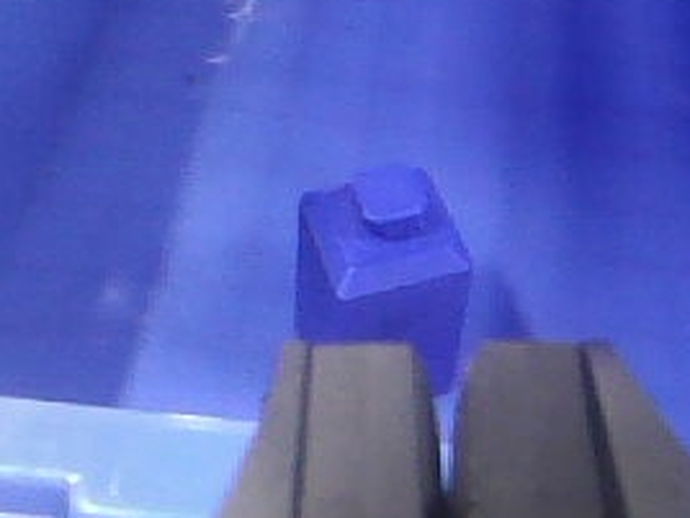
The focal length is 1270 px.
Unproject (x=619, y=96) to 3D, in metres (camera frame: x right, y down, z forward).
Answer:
(0.119, -0.070, 0.542)

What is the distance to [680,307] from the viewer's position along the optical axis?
0.46m

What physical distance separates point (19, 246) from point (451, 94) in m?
0.19

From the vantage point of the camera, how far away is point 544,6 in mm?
582

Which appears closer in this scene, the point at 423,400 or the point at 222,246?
the point at 423,400

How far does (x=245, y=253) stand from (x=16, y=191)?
8.4 cm

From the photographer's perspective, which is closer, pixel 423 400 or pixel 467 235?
pixel 423 400

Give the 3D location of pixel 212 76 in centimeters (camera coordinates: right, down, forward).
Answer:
(-5.6, -7.7, 53.8)

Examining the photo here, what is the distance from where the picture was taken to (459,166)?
0.51 metres

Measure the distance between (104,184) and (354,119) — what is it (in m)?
0.10

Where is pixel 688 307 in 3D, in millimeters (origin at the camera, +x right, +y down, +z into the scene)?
(125, 18, 462)

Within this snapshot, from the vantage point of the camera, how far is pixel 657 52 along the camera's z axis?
563 millimetres

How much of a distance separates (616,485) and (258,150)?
0.42m

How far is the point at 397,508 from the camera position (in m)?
0.09

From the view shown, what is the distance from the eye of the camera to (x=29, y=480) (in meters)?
0.24

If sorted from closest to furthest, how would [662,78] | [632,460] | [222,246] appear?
[632,460]
[222,246]
[662,78]

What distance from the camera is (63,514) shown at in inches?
9.51

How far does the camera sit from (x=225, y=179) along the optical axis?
1.624ft

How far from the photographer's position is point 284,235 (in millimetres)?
476

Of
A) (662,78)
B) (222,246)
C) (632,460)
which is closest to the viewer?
(632,460)

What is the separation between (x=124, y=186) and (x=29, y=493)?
0.866ft

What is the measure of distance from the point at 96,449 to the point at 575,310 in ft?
0.83
